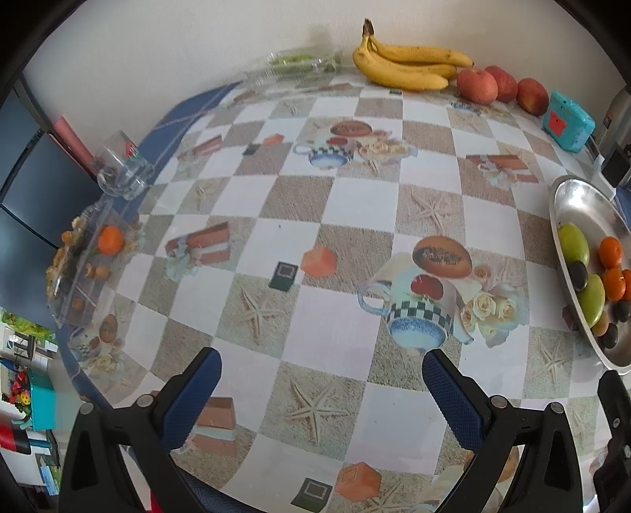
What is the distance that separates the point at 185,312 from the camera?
0.208m

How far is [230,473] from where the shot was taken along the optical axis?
14.0 centimetres

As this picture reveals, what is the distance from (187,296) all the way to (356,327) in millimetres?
163

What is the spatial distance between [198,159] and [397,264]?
1.073ft

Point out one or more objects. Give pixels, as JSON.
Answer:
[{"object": "drinking glass", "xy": [122, 170]}, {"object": "clear plastic box", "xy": [81, 272]}]

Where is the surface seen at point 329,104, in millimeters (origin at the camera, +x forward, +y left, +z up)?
(296, -14, 260)

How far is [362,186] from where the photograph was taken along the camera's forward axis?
8.85 inches

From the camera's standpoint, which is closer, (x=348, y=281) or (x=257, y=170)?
(x=348, y=281)

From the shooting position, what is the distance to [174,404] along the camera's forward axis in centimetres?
6.3

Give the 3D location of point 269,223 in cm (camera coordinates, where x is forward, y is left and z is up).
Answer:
(22.7, 4.8, 5.3)

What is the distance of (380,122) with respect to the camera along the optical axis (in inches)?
10.25

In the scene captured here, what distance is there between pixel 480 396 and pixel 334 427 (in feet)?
0.373

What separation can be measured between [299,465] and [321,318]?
0.116m

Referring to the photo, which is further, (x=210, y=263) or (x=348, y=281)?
(x=210, y=263)

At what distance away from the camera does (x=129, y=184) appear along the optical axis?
0.308 m

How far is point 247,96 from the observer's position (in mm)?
376

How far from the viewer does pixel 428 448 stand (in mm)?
127

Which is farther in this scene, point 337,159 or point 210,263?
point 337,159
